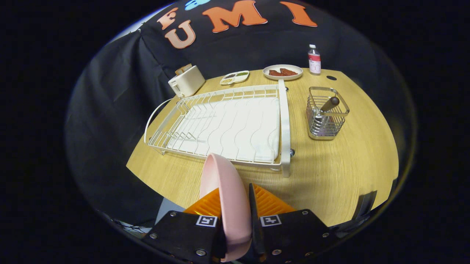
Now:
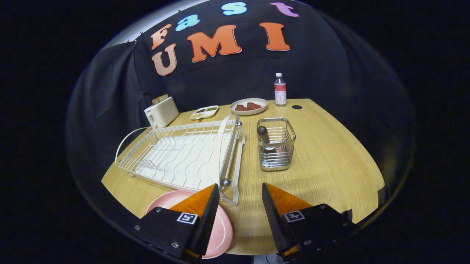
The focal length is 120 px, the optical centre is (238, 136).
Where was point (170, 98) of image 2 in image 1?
[194, 67]
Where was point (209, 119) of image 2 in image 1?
[242, 83]
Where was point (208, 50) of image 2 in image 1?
[229, 21]
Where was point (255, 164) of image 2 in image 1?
[302, 131]
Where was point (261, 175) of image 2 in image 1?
[310, 143]
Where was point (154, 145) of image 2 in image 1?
[185, 115]
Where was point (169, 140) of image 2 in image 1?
[205, 107]
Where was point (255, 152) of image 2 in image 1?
[300, 119]
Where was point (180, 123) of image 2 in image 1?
[208, 89]
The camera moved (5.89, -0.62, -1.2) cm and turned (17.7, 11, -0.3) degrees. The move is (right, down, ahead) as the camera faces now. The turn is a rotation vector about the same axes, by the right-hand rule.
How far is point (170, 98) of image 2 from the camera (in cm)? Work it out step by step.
Same point in image 1: (194, 67)
Lens distortion: too large to triangulate
Depth by eye ~ 62.4 cm
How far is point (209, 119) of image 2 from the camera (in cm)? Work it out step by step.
Same point in image 1: (242, 83)
Lens distortion: too large to triangulate
Depth by eye ~ 56.0 cm
